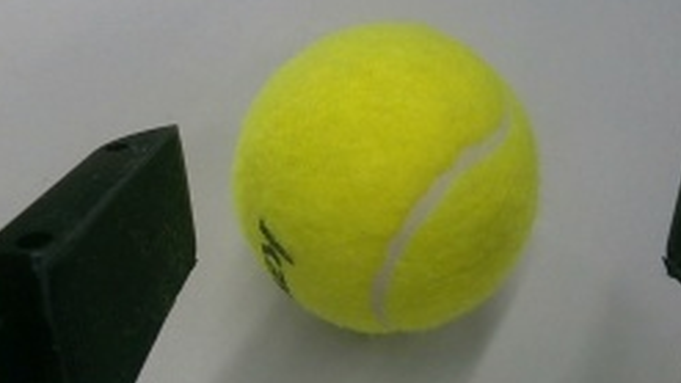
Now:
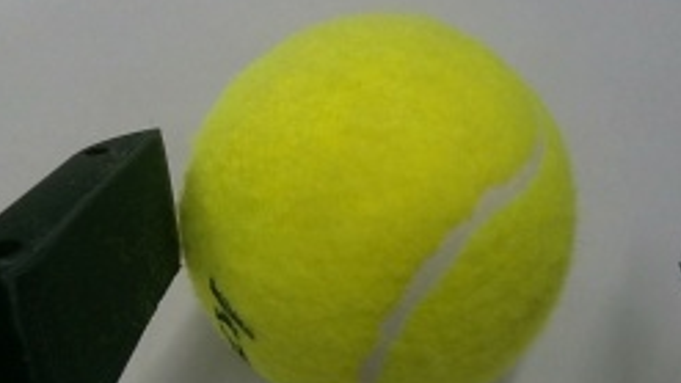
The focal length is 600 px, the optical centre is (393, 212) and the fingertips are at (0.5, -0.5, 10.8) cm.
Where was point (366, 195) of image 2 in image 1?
[377, 151]
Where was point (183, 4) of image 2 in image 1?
[221, 21]
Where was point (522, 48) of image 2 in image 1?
[508, 61]
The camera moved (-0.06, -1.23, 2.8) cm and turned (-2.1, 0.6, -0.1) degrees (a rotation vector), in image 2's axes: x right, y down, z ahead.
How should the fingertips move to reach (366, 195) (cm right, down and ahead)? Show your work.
In image 1: (377, 151)
Lens distortion: small
With the camera's turn undone = (377, 151) rotated by (2.1, -0.6, 0.1) degrees = (371, 129)
Parallax in y = 129 - 195 = -66 px
Pixels from centre = 129 - 212 = -83 px
Depth = (focal length * move down - pixels from centre * move ahead) / parallax = (600 * (-1.23) - (-83) * 2.8) / (-66) = (-738 - (-232.4)) / (-66) = -505.6 / (-66) = 7.7 cm
Right of the camera = (x - centre x) * depth / focal length = (366 - 393) * 7.7 / 600 = -0.3 cm
Down from the camera = (y - centre y) * depth / focal length = (195 - 212) * 7.7 / 600 = -0.2 cm
Offset = (right, down, depth) - fingertips = (-0.3, -0.2, 7.7) - (0.5, -0.5, 10.8) = (-0.8, 0.3, -3.1) cm
Would closing now pinch that exact spot? maybe
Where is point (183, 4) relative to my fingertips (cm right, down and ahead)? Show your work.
In image 1: (221, 21)
Lens distortion: small
With the camera's turn undone = (221, 21) rotated by (2.1, -0.6, 0.1) degrees = (212, -4)
Parallax in x = 212 - 183 = 29 px
Pixels from centre = 212 - 393 = -181 px
Depth = (focal length * move right - pixels from centre * move ahead) / parallax = (600 * (-0.06) - (-181) * 2.8) / 29 = (-36 - (-506.8)) / 29 = 470.8 / 29 = 16.2 cm
Right of the camera = (x - centre x) * depth / focal length = (183 - 393) * 16.2 / 600 = -5.7 cm
Down from the camera = (y - centre y) * depth / focal length = (4 - 212) * 16.2 / 600 = -5.6 cm
Offset = (right, down, depth) - fingertips = (-5.7, -5.6, 16.2) - (0.5, -0.5, 10.8) = (-6.2, -5.1, 5.4) cm
Would closing now pinch that exact spot? no
